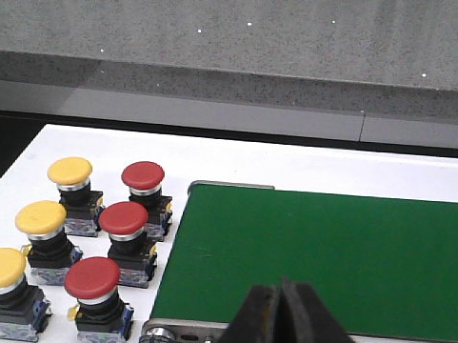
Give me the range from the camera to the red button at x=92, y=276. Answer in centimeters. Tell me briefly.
The red button at x=92, y=276 sits 33.8 centimeters from the camera.
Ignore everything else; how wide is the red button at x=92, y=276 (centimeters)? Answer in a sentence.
The physical width of the red button at x=92, y=276 comes out to 3.7 centimeters.
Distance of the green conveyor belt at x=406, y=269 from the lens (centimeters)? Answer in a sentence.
Seen from the camera, the green conveyor belt at x=406, y=269 lies at a depth of 36.5 centimeters.
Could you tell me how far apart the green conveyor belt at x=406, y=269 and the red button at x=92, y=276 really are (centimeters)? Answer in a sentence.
From the green conveyor belt at x=406, y=269 to the red button at x=92, y=276 it is 23.5 centimeters.
